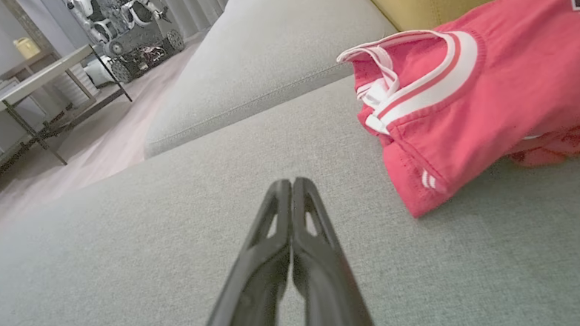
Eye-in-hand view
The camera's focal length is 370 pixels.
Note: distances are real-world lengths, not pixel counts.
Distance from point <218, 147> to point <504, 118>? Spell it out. Thirty-three centimetres
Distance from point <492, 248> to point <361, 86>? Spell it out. Eighteen centimetres
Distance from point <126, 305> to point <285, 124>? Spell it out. Twenty-four centimetres
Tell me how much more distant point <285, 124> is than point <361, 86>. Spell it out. Eight centimetres
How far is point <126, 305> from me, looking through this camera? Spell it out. Twenty-nine centimetres
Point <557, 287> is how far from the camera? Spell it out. Eighteen centimetres
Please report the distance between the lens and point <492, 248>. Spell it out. Twenty centimetres
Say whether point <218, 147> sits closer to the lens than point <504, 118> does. Nope
